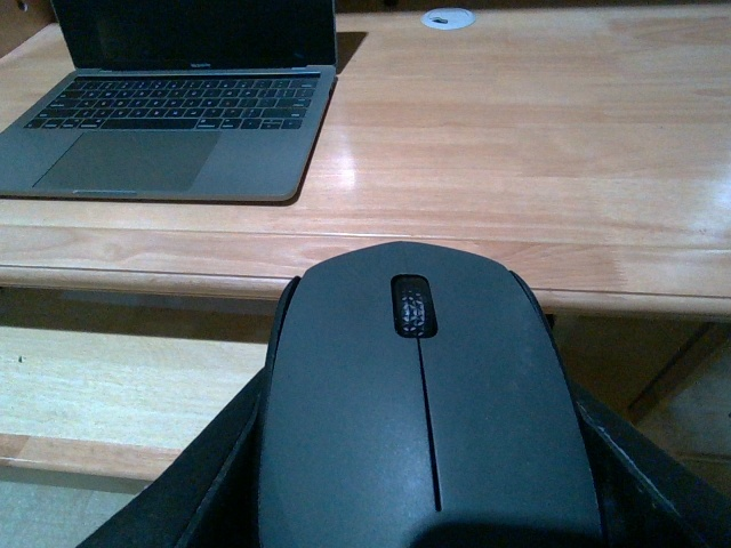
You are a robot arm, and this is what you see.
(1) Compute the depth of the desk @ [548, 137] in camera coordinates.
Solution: About 37.7 centimeters.
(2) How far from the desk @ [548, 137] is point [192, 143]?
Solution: About 30.2 centimeters.
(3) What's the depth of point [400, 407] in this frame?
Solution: About 7.5 centimeters.
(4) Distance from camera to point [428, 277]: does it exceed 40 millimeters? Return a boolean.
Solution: True
